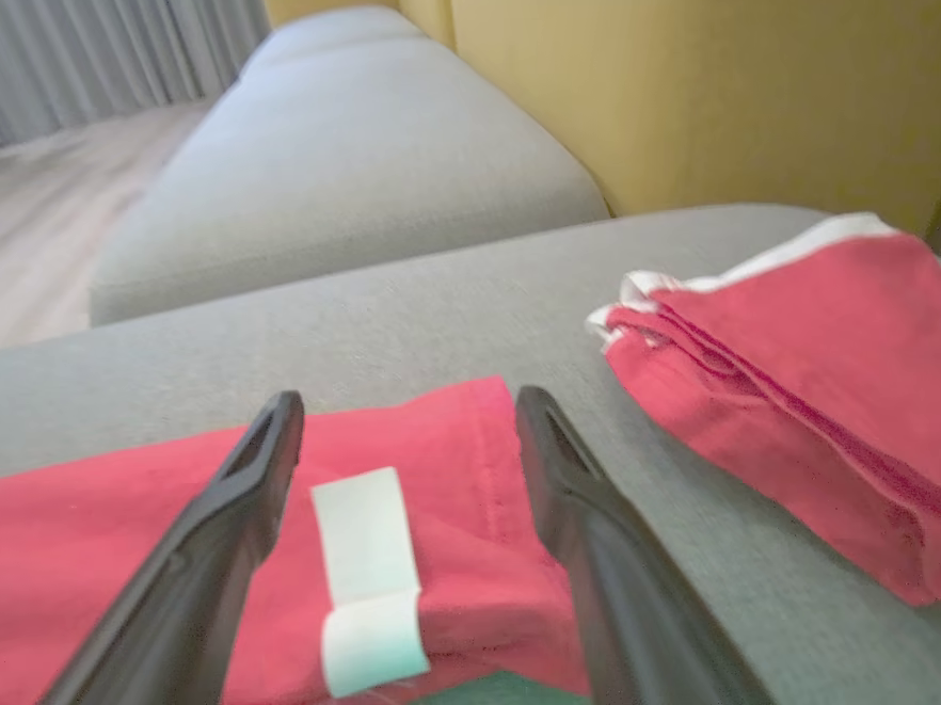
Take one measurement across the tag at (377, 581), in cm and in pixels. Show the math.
Physical size ≈ 2.4 cm
Edge pixels: (329, 586), (417, 577)
Size in pixels = √((417 − 329)² + (586 − 577)²) = 88 px
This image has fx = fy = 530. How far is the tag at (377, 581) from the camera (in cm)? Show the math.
Depth = focal length × physical size ÷ size in pixels = 530 × 2.4 ÷ 88 = 14.5 cm
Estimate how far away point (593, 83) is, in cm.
55.3
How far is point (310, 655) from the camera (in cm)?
13.7
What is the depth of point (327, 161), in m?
0.589
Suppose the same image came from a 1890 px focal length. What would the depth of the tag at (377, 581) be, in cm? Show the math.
Depth = focal length × physical size ÷ size in pixels = 1890 × 2.4 ÷ 88 = 51.5 cm
